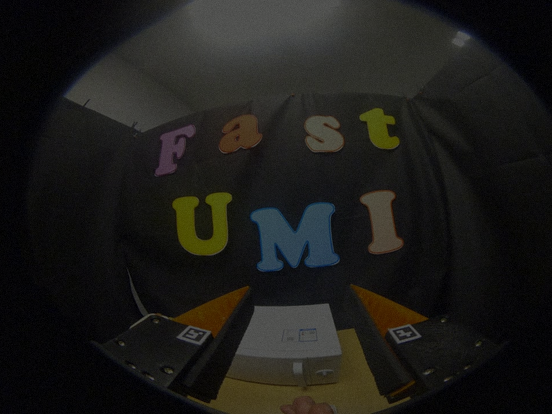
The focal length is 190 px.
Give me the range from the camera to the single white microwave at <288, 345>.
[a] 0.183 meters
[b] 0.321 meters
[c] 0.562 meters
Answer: [b] 0.321 meters
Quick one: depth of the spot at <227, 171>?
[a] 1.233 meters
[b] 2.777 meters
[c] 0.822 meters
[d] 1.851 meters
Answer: [c] 0.822 meters
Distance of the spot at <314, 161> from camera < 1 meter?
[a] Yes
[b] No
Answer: [a] Yes
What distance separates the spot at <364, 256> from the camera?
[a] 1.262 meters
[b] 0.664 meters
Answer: [b] 0.664 meters
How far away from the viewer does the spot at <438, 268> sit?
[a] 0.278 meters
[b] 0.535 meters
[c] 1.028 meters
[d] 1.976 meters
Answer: [b] 0.535 meters
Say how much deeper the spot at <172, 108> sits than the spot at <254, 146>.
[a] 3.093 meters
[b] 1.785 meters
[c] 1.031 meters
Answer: [c] 1.031 meters
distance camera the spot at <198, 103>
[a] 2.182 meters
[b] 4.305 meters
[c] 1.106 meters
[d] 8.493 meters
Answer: [a] 2.182 meters
